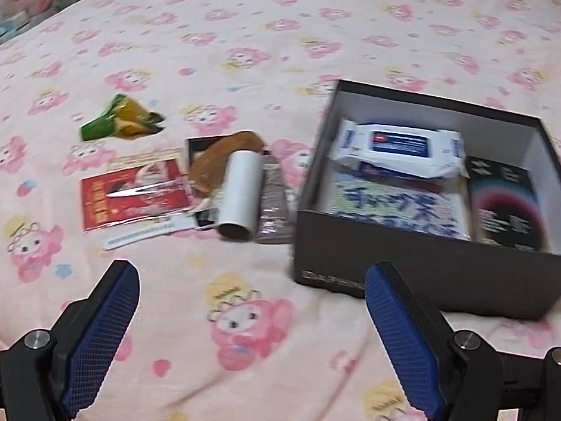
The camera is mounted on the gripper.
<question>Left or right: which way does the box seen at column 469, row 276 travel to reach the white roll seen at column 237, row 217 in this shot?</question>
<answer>left</answer>
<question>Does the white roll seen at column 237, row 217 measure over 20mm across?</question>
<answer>yep</answer>
